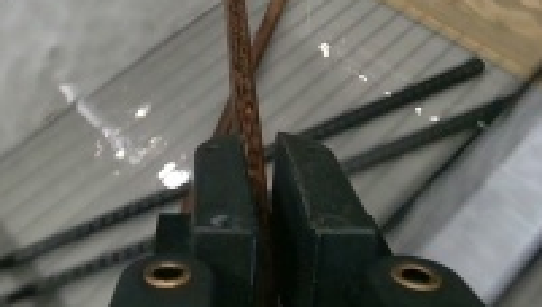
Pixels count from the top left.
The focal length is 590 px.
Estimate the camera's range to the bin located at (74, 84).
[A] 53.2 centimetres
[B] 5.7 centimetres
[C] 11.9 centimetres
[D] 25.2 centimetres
D
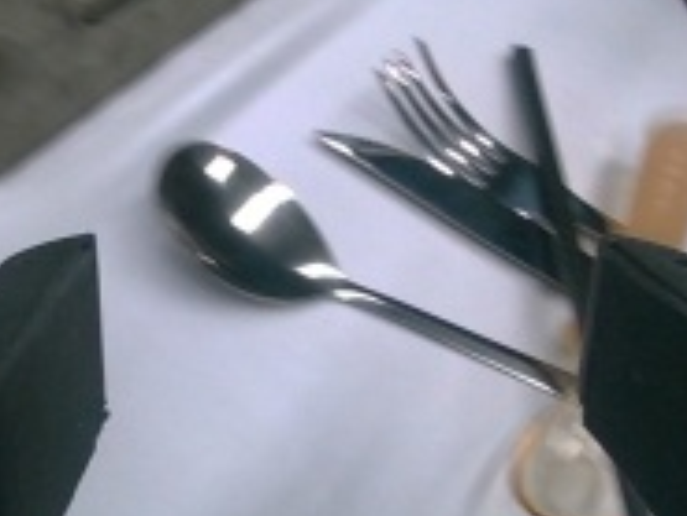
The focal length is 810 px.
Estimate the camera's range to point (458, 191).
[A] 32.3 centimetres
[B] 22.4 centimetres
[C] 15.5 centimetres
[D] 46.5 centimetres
B
